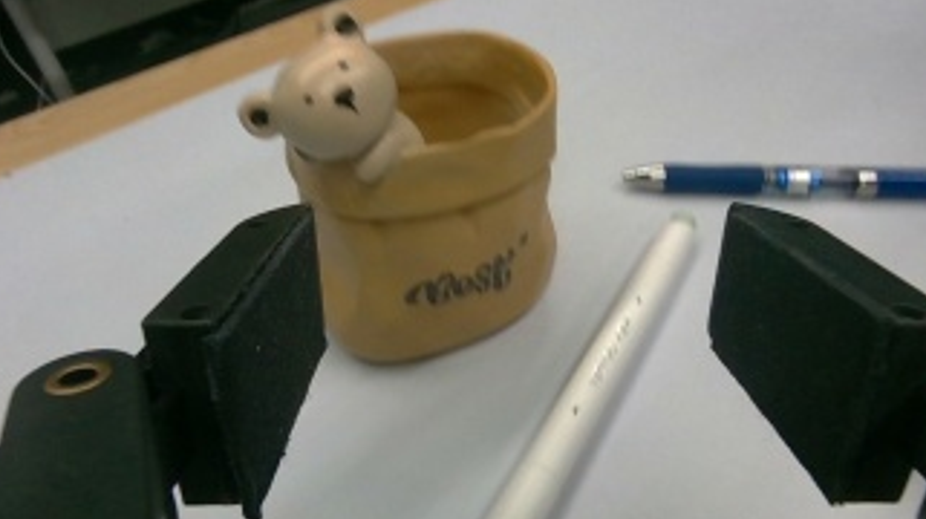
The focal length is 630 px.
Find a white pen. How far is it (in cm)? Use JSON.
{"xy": [517, 517], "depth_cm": 15.7}
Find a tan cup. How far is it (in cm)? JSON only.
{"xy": [437, 237], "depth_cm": 16.6}
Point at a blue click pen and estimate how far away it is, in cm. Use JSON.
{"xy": [745, 180], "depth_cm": 24.8}
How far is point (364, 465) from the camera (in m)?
0.178
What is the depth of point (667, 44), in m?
0.351
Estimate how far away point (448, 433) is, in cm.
18.4
